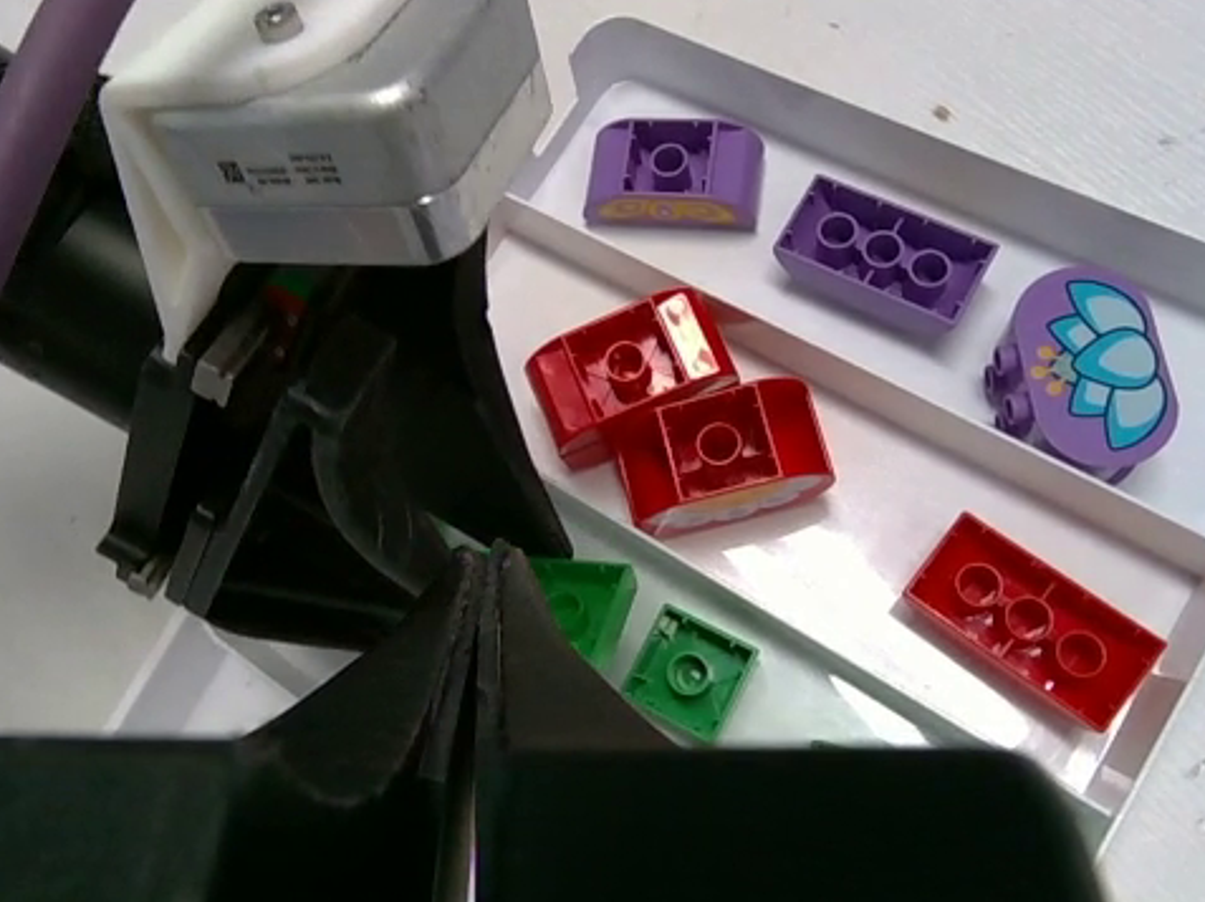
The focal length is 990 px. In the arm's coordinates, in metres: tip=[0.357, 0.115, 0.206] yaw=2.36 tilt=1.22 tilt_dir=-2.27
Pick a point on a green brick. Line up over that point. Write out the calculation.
Green brick: pixel (690, 673)
Going straight down, the gripper lands at: (638, 692)
Gap right in the image ≈ 0.018 m
Gap up in the image ≈ 0.003 m
Image right, in the arm's axes = (cos(yaw), sin(yaw)) = (cos(2.36), sin(2.36)) = (-0.710, 0.704)
Image up, in the arm's axes = (-sin(yaw), cos(yaw)) = (-0.704, -0.710)
Move = gap right × image right + gap up × image up = 0.018 × (-0.710, 0.704) + 0.003 × (-0.704, -0.710) = (-0.015, 0.011) m
Target = tip + move = (0.357, 0.115) + (-0.015, 0.011) = (0.342, 0.126) m
Distance to move = √((-0.015)² + 0.011²) = 0.019 m
Lined up already (within 0.02 m)? 0.019 < 0.02, so yes
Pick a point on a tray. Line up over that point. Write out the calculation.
Tray: pixel (1163, 547)
Going straight down, the gripper lands at: (638, 692)
Gap right in the image ≈ 0.158 m
Gap up in the image ≈ 0.038 m
Image right, in the arm's axes = (cos(yaw), sin(yaw)) = (cos(2.36), sin(2.36)) = (-0.710, 0.704)
Image up, in the arm's axes = (-sin(yaw), cos(yaw)) = (-0.704, -0.710)
Move = gap right × image right + gap up × image up = 0.158 × (-0.710, 0.704) + 0.038 × (-0.704, -0.710) = (-0.139, 0.084) m
Target = tip + move = (0.357, 0.115) + (-0.139, 0.084) = (0.218, 0.199) m
Distance to move = √((-0.139)² + 0.084²) = 0.162 m
Lined up already (within 0.02 m)? 0.162 ≥ 0.02, so no
